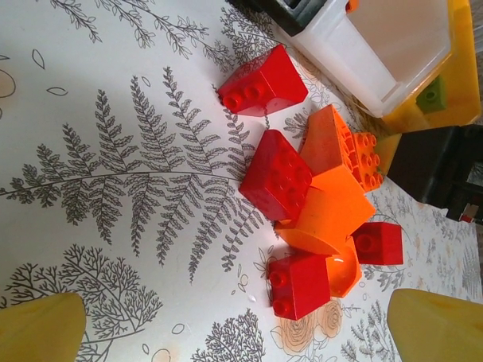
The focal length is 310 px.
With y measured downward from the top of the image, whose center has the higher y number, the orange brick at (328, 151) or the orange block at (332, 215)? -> The orange block.
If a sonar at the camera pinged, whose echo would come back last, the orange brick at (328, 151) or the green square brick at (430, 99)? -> The green square brick.
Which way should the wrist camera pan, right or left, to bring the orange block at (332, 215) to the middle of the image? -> Right.
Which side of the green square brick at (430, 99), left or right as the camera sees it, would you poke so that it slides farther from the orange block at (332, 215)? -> Left.
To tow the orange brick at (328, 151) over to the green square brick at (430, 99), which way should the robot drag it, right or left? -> Right.
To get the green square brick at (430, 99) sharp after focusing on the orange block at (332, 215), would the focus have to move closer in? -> No.
